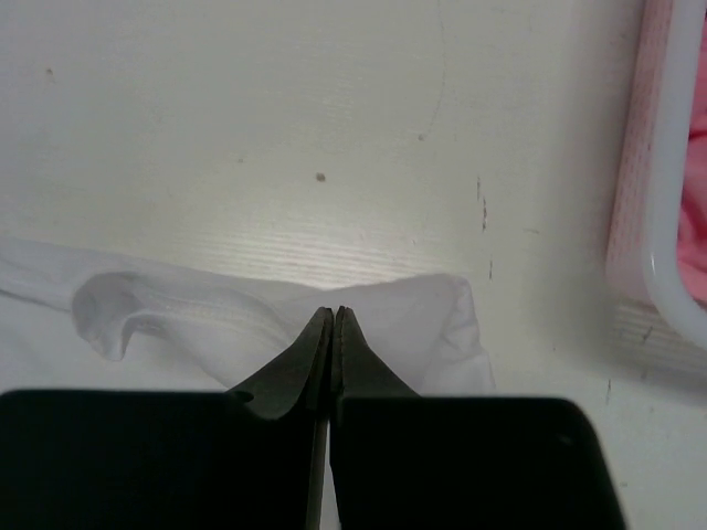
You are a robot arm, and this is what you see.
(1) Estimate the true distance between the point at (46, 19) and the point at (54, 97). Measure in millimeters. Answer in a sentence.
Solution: The distance of the point at (46, 19) from the point at (54, 97) is about 61mm.
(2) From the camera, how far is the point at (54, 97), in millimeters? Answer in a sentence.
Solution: The distance between the camera and the point at (54, 97) comes out to 298mm.
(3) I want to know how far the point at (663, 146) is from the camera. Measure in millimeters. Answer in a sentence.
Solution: The point at (663, 146) is at a depth of 186mm.
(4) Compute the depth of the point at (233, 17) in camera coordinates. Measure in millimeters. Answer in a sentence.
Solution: The distance from the camera to the point at (233, 17) is 306mm.
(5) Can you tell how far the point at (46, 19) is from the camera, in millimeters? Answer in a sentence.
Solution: Along the camera's viewing axis, the point at (46, 19) is 306mm out.
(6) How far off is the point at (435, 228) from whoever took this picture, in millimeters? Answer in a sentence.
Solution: The camera is separated from the point at (435, 228) by 284mm.
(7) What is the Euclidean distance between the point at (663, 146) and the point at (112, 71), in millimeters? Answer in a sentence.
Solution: The 3D distance between the point at (663, 146) and the point at (112, 71) comes to 336mm.
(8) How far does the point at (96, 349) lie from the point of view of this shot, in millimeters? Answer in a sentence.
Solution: The distance between the camera and the point at (96, 349) comes out to 274mm.
